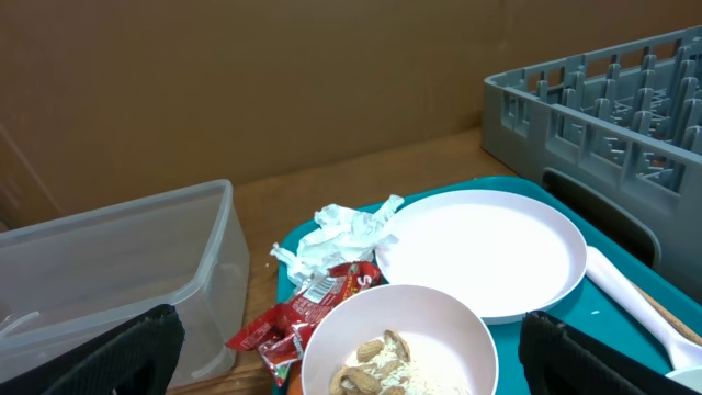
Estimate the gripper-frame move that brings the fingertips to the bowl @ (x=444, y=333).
2.6 inches right, 5.0 inches down and 4.6 inches forward, gripper frame.
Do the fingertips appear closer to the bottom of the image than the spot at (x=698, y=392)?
No.
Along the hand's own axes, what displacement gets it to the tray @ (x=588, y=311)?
In the gripper's own frame, the offset from the fingertips to the tray @ (x=588, y=311) is 7.1 inches right, 4.8 inches down and 5.3 inches forward.
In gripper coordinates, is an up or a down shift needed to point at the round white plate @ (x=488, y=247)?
In the end effector's frame, pointing straight at the round white plate @ (x=488, y=247) requires the gripper to move down.
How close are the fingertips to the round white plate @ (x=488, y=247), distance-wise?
approx 11.3 inches
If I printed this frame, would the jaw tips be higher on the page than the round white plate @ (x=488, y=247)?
No.
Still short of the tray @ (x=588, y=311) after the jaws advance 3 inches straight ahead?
Yes
